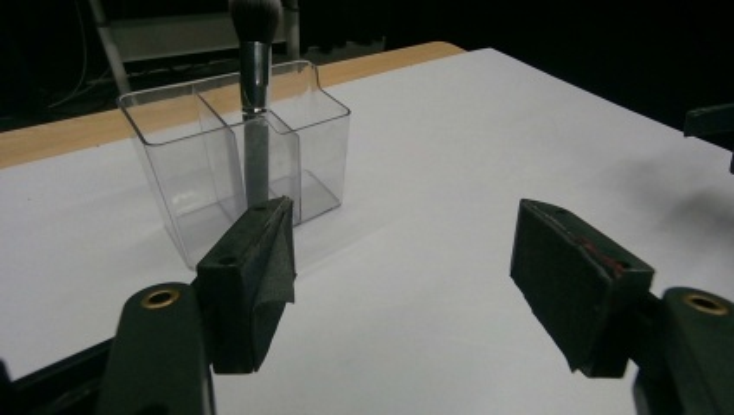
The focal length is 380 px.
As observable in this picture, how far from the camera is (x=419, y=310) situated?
251mm

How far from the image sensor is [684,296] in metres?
0.064

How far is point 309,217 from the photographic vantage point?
0.295 m

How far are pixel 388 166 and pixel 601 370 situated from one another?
0.305 metres

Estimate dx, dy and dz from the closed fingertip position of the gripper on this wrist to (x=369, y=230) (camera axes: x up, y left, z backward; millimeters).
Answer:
(-11, 8, -187)

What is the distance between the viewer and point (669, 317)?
6.1 cm

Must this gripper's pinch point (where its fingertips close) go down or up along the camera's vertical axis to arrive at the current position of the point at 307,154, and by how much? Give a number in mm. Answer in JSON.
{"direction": "up", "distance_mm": 43}

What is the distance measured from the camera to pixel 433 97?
486 millimetres

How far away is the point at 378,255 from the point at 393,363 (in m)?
0.085

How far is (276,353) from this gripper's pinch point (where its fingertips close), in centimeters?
14.4

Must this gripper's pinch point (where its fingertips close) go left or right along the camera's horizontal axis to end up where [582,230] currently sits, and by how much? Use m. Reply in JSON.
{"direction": "right", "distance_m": 0.037}

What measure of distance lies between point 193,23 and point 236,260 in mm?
1767

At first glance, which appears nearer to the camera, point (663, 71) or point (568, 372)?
point (568, 372)

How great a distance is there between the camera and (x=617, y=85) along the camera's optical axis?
2.465 feet

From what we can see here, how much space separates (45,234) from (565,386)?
358mm

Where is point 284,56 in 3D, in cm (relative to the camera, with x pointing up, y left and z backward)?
(88.7, 48.4, -218.9)

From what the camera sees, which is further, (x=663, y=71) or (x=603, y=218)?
(x=663, y=71)

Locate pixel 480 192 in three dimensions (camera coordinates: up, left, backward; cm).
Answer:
(1.4, -10.6, -35.2)

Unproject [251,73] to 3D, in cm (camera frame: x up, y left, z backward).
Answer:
(8.6, 7.4, -24.0)

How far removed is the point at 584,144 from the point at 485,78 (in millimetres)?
179

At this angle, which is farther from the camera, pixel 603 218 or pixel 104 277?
pixel 603 218

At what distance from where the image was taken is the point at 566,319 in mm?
78

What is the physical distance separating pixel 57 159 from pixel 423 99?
38.6 cm

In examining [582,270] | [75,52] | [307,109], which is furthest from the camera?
[75,52]

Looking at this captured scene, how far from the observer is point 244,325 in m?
0.072

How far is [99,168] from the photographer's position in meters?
0.320

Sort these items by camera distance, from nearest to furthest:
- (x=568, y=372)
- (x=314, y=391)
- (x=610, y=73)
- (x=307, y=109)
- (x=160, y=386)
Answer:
(x=160, y=386), (x=314, y=391), (x=568, y=372), (x=307, y=109), (x=610, y=73)
